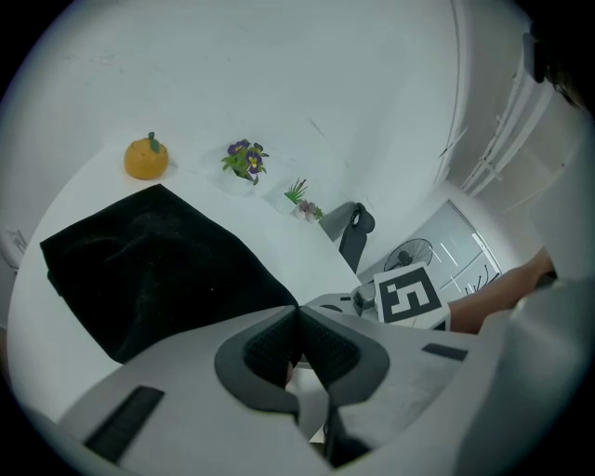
Seen from the camera, point 257,210 lies at a depth of 17.0 inches.
The camera sees point 340,329 at a depth of 2.7 inches.
Looking through the camera, point 276,315 is about 3.7 inches away.
With point 334,235 set to zero depth, point 371,253 sits at 38.7 inches.
The camera is separated from point 315,288 by 14.6 inches.
